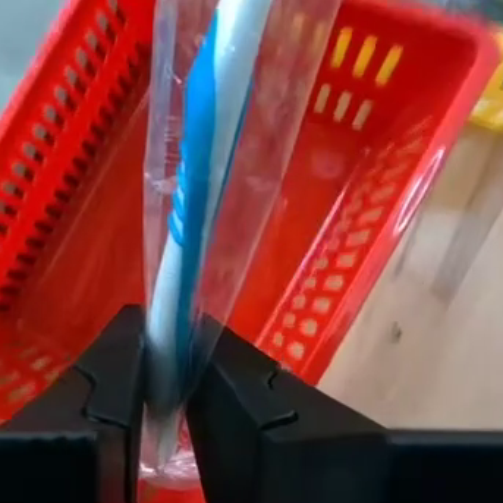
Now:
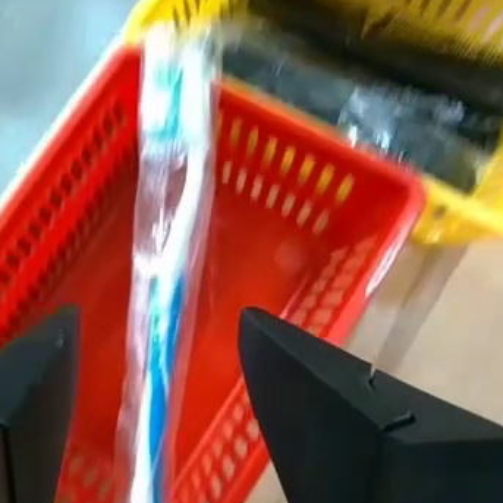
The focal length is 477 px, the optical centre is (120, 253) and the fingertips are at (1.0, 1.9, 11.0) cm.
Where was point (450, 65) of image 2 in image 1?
out of view
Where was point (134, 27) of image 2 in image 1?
out of view
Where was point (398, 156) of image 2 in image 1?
[462, 5]
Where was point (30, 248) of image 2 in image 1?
[32, 175]
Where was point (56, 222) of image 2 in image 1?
[59, 144]
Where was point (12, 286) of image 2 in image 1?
[17, 219]
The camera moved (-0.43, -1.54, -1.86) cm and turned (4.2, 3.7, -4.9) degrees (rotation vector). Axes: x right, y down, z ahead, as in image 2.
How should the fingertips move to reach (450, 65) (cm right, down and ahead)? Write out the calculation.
In image 1: out of view, so can't triangulate
Depth by eye ≈ 19.3 cm
Right of the camera ≈ 13.6 cm
Down from the camera ≈ -7.7 cm
From the fingertips = (right, down, depth) - fingertips = (13.6, -7.7, 19.3) - (1.0, 1.9, 11.0) = (12.6, -9.6, 8.3) cm
If I closed now, would that point be between the fingertips? no
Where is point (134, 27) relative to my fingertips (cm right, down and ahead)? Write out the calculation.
In image 1: out of view, so can't triangulate
Depth by eye ≈ 17.3 cm
Right of the camera = (x - centre x) * depth / focal length = (134 - 120) * 17.3 / 477 = 0.5 cm
Down from the camera = (y - centre y) * depth / focal length = (27 - 253) * 17.3 / 477 = -8.2 cm
From the fingertips = (right, down, depth) - fingertips = (0.5, -8.2, 17.3) - (1.0, 1.9, 11.0) = (-0.5, -10.1, 6.3) cm
If I closed now, would that point be between the fingertips? no
